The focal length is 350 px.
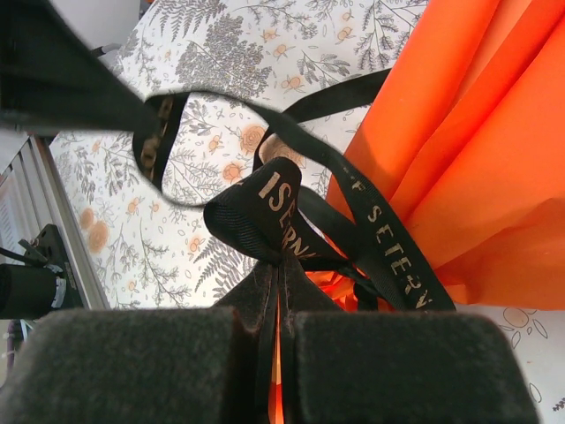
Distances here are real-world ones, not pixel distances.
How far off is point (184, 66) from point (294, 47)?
159 millimetres

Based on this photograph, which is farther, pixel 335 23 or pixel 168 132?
pixel 335 23

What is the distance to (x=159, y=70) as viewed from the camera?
0.46 metres

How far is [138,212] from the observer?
406mm

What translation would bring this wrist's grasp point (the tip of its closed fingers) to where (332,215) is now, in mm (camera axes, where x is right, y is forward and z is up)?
(29, 52, 17)

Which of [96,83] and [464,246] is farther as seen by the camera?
[96,83]

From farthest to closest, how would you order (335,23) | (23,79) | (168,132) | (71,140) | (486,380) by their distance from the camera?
(71,140) → (335,23) → (168,132) → (23,79) → (486,380)

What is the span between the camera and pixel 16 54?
17.7cm

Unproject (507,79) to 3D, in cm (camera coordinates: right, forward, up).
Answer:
(10.1, 15.5, 5.9)

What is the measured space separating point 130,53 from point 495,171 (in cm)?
51.9

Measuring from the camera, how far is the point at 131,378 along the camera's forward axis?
0.03 meters

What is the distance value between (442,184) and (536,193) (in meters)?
0.04

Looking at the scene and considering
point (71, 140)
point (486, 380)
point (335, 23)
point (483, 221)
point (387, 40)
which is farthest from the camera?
point (71, 140)

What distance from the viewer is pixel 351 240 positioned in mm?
189

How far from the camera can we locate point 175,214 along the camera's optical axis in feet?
1.23

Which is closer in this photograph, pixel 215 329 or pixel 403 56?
pixel 215 329

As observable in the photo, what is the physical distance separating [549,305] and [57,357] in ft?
0.68

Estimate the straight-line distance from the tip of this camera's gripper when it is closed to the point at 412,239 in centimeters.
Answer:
6.9

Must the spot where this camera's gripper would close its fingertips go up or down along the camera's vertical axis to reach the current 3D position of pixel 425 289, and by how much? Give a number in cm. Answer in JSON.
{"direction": "down", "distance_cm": 2.0}

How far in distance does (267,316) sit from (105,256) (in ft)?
1.32

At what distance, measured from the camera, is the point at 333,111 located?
0.31m

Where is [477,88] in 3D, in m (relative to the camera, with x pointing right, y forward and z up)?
(0.088, 0.157, 0.056)

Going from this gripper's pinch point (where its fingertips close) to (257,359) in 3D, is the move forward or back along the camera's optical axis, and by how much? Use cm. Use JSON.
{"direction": "back", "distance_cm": 10.0}

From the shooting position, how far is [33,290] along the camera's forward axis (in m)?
0.40

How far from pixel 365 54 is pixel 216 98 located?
0.17m

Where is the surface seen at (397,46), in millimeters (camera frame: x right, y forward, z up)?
(96, 292, 139)

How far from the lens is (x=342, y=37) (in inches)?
12.67
